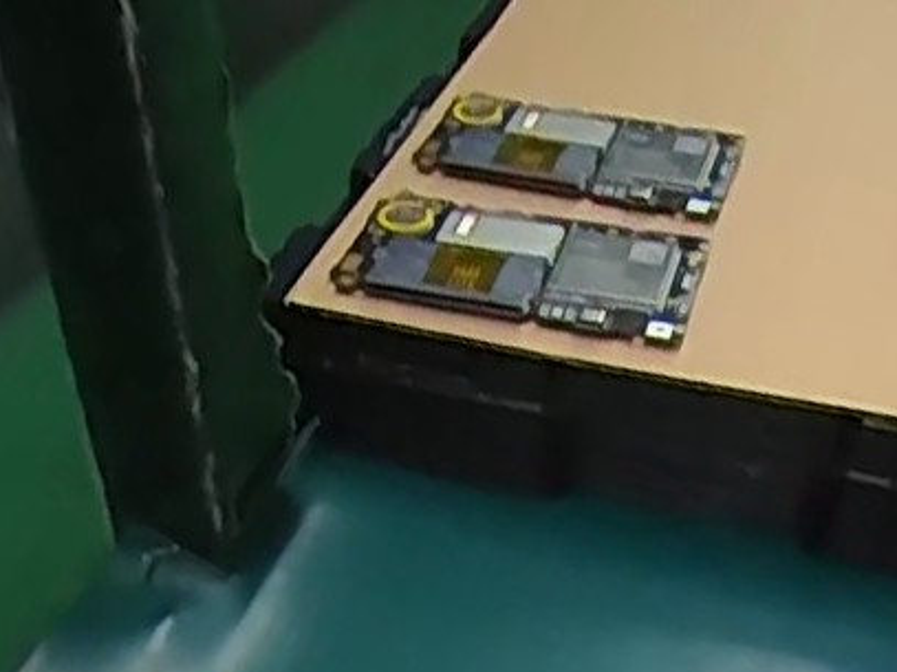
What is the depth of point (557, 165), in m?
0.539
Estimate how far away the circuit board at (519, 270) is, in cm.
48.6
